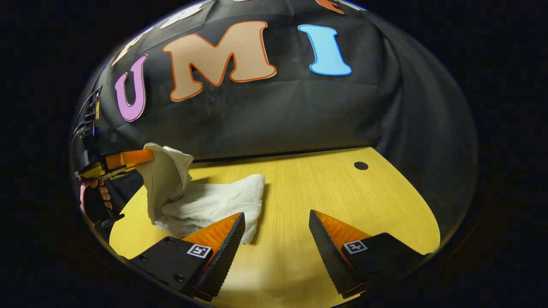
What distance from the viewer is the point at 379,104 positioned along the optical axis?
0.42 metres

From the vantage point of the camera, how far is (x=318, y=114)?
17.44 inches

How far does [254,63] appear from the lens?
1.089 ft

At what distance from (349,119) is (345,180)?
25.8 cm

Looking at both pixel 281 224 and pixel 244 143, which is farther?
pixel 244 143

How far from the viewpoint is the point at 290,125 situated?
0.47 m

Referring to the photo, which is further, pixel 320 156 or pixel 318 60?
pixel 320 156

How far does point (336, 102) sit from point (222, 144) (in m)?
0.46

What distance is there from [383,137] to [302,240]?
0.62 m

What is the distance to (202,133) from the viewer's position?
461 mm

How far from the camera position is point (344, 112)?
43.9 centimetres

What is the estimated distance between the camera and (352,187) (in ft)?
1.22

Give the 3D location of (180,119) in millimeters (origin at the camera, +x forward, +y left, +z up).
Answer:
(406, 345, 159)

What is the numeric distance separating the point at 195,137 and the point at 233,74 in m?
0.30

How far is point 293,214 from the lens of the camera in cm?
32.1

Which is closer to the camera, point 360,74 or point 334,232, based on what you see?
point 334,232

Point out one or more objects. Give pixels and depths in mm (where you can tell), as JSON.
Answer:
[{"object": "trousers", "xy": [201, 201]}, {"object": "tabletop", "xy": [361, 165], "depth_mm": 451}, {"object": "table", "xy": [326, 193], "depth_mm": 371}]

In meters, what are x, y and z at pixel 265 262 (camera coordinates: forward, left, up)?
(0.208, 0.019, -0.247)
